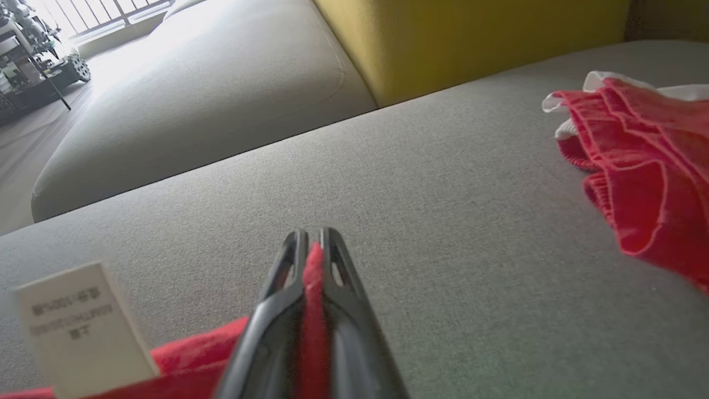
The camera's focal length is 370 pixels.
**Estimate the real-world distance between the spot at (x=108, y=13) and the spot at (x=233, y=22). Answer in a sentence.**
They're about 336.4 centimeters apart.

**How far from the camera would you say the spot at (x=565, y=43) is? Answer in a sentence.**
Its depth is about 48.0 centimeters.

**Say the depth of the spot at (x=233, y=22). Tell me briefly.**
Close to 87.4 centimeters.

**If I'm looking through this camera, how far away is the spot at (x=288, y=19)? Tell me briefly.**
79.5 centimeters from the camera.

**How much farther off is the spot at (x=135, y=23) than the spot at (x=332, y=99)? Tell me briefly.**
Around 265.7 centimeters, I think.

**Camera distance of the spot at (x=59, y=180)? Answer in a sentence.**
Its depth is about 52.0 centimeters.

